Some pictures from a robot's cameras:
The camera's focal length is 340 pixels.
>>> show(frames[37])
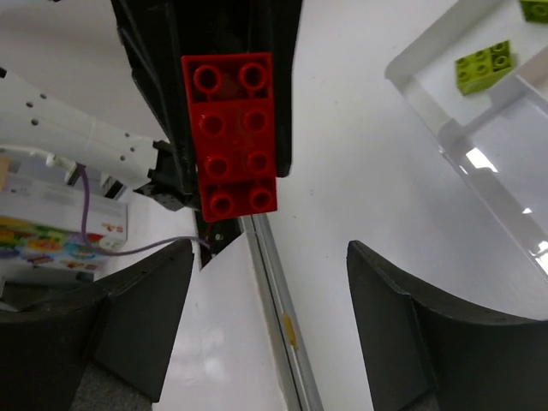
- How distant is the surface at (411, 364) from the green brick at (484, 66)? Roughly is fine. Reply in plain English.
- It comes to 33 centimetres.
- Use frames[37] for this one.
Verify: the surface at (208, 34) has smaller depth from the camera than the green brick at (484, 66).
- yep
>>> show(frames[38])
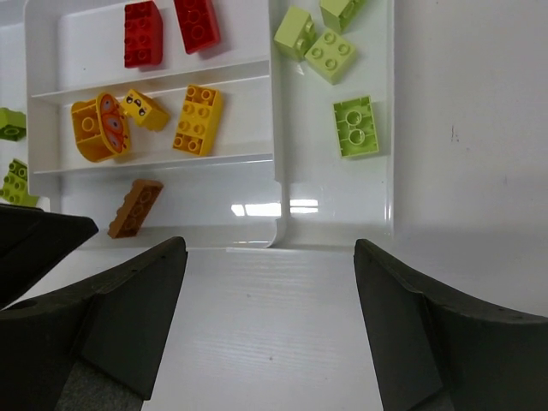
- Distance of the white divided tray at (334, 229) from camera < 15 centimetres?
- nope
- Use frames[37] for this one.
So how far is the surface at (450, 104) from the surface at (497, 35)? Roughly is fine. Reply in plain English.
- The distance is about 8 centimetres.
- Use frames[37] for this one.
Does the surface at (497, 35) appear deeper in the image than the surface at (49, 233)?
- nope
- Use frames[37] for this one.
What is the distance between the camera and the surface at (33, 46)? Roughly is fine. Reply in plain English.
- Maybe 59 centimetres.
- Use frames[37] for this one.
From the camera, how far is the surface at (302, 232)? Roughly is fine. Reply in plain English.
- Around 44 centimetres.
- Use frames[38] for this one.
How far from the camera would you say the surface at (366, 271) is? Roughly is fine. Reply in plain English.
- Looks like 13 centimetres.
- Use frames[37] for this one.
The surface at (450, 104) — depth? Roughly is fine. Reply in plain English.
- It's roughly 35 centimetres from the lens.
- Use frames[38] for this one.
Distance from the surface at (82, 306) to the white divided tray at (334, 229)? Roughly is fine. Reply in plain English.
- Somewhere around 24 centimetres.
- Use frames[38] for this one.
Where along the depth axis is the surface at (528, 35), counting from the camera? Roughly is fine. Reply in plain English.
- 26 centimetres, roughly.
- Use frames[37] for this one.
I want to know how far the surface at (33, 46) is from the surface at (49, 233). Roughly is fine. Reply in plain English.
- roughly 38 centimetres
